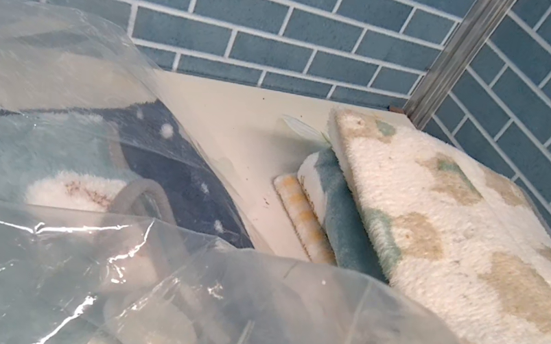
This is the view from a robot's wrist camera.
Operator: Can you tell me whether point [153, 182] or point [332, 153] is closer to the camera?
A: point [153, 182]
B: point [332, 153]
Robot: A
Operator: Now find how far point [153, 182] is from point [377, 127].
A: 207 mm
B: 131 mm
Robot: A
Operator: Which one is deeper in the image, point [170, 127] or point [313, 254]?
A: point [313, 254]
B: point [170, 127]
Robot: A
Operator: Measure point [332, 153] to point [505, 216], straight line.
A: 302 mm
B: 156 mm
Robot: B
